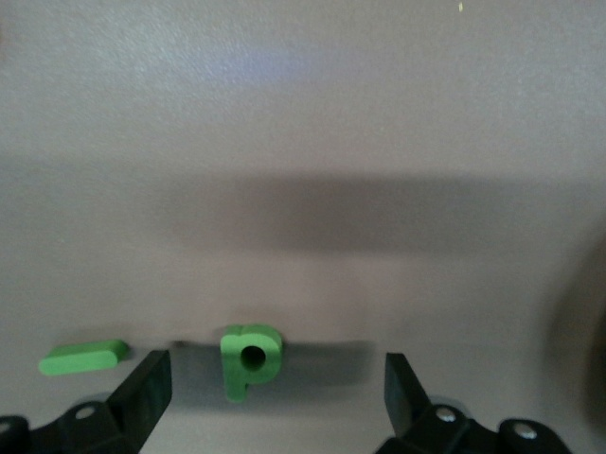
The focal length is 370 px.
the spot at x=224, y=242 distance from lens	142 millimetres
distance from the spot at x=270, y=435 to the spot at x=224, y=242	92 millimetres
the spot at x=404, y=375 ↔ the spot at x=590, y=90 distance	123 millimetres
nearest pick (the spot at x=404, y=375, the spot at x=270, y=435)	The spot at x=404, y=375
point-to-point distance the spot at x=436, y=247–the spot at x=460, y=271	15 millimetres
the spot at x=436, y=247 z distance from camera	144 millimetres
